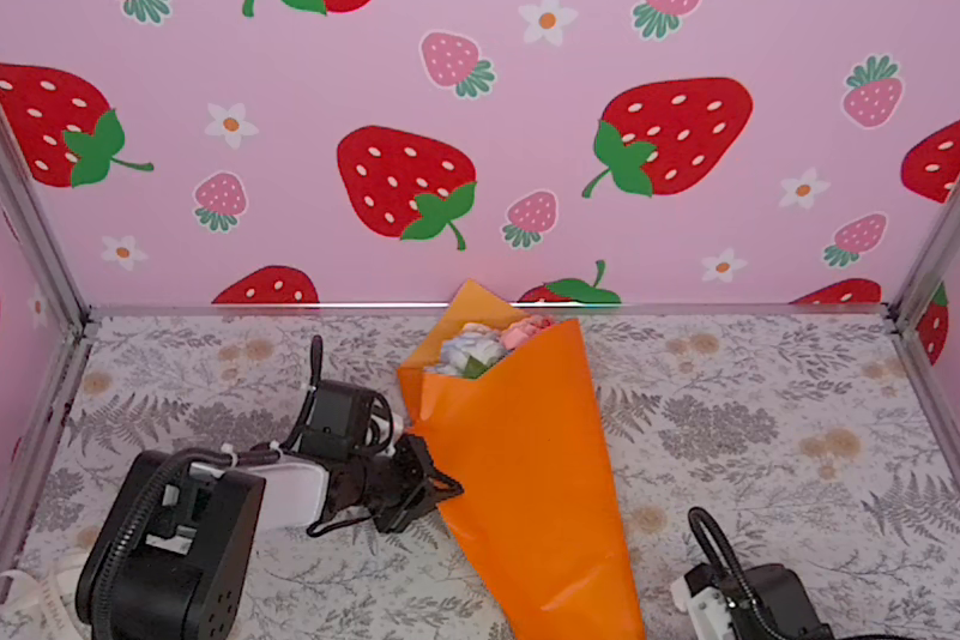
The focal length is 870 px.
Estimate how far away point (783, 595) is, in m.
0.711
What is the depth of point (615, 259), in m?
1.216
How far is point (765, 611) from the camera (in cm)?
70.5
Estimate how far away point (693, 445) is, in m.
1.101
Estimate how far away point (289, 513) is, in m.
0.743
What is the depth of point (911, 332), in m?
1.281
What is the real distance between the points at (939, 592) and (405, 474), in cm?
60.5
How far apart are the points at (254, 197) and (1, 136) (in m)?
0.299
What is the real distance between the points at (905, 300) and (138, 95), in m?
1.070
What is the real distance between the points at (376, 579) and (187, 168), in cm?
56.7
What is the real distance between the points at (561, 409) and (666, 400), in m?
0.159
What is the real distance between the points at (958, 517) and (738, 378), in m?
0.303
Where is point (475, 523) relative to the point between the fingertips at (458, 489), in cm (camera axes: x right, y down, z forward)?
1.8, 3.4, -3.9
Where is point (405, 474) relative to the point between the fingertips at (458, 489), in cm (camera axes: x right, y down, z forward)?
-5.8, -2.6, -8.2
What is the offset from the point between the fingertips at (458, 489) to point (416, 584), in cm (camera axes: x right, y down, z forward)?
-4.7, 10.0, -5.2
